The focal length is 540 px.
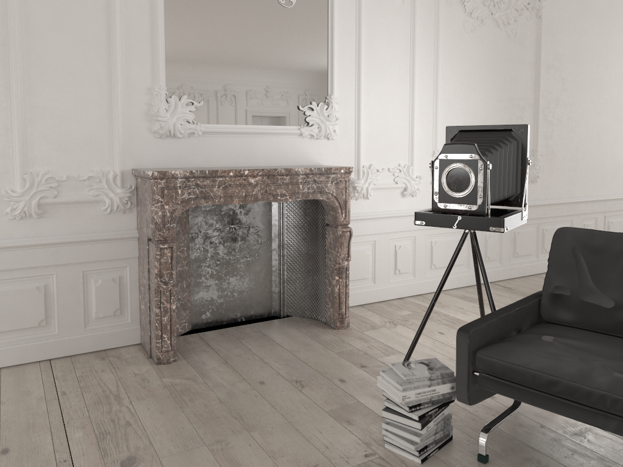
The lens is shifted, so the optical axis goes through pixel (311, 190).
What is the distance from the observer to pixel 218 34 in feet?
13.0

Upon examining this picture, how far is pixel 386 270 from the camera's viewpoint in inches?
191

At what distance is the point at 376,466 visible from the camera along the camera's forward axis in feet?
7.68

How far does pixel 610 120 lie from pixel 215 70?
4.92 metres

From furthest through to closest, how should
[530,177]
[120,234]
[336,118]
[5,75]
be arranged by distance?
[530,177] → [336,118] → [120,234] → [5,75]

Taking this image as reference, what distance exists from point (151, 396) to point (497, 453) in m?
1.82

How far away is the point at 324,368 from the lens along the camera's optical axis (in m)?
3.38

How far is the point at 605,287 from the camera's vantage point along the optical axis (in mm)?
2621

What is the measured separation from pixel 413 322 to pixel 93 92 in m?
2.91

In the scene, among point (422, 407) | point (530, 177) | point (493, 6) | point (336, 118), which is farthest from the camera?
point (530, 177)

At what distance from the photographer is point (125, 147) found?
12.1 ft

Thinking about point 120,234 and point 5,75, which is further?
point 120,234

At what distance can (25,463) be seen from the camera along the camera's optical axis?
2360mm

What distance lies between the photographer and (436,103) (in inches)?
197

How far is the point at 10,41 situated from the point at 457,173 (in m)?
2.79

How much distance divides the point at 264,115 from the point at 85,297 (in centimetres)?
183

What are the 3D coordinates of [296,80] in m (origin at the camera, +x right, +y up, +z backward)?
(-0.12, 0.88, -4.29)

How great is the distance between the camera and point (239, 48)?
404cm

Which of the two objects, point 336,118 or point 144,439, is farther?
point 336,118

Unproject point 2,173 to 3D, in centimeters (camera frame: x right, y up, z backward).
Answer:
(-191, 10, -333)

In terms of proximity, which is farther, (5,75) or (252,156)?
(252,156)

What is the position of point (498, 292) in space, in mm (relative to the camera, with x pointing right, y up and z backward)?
(1800, -979, -5175)

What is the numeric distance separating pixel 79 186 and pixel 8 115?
60 centimetres
